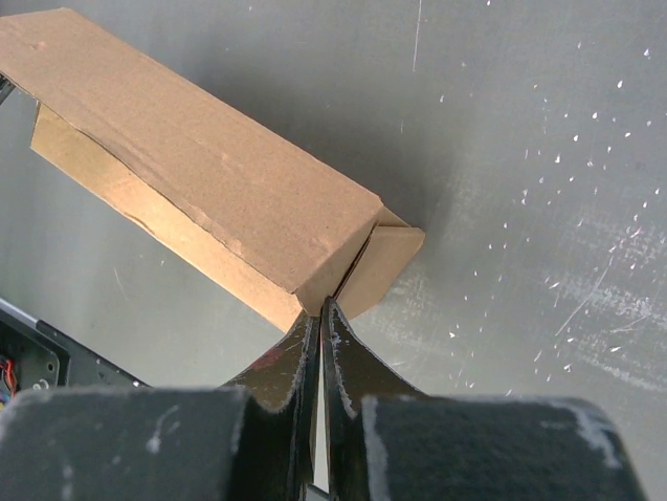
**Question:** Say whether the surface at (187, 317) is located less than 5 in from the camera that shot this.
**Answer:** No.

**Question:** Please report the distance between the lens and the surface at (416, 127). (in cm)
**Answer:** 21.8 cm, roughly.

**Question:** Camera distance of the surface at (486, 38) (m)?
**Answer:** Its depth is about 0.200 m.

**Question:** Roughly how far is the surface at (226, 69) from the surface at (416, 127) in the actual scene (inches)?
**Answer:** About 5.1 in, straight-line.

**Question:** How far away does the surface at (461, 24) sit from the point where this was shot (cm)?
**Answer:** I'd say 20.4 cm.

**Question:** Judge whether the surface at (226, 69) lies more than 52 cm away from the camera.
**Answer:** No.

